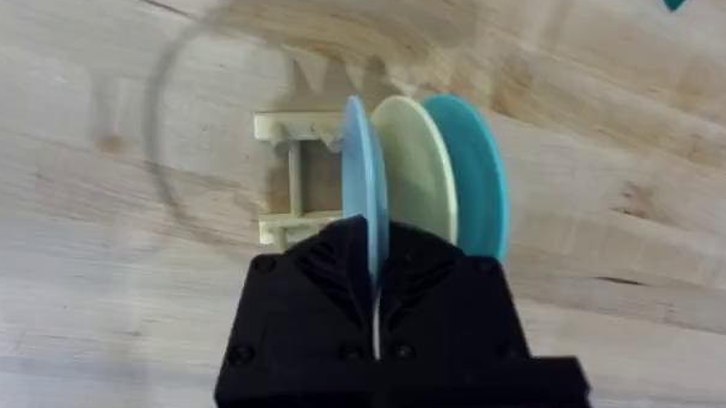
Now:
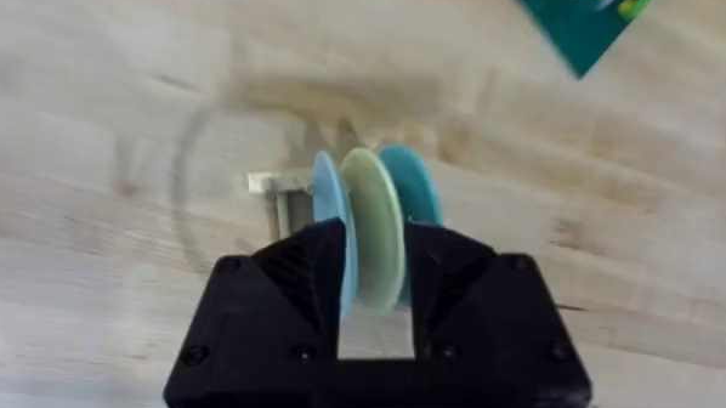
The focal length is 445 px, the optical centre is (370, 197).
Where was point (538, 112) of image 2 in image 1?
[617, 50]
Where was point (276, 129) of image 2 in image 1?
[290, 67]
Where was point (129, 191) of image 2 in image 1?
[112, 145]
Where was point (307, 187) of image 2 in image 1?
[330, 142]
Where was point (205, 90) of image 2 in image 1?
[200, 14]
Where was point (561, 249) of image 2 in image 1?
[624, 217]
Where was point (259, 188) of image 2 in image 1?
[268, 139]
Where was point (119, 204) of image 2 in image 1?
[99, 159]
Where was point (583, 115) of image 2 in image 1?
[672, 56]
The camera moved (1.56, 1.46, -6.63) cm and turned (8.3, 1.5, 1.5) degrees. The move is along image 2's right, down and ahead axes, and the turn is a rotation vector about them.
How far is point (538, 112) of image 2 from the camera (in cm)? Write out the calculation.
In image 1: (617, 50)
Lens distortion: small
Corrected for the turn = (617, 50) rotated by (-8.3, -1.5, -1.5) degrees = (590, 114)
Shift in x = 590 − 538 = 52 px
Pixels from centre = 590 − 370 = 220 px
Depth = (focal length × move right − pixels from centre × move ahead) ÷ shift = (445 × 1.56 − 220 × (-6.63)) ÷ 52 = (694.2 − (-1458.6)) ÷ 52 = 2152.8 ÷ 52 = 41.4 cm
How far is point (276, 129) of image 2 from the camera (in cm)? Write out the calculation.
In image 1: (290, 67)
Lens distortion: small
Corrected for the turn = (290, 67) rotated by (-8.3, -1.5, -1.5) degrees = (278, 136)
Shift in y = 136 − 129 = 7 px, too small to triangulate
Estimated depth ≈ 35.0 cm
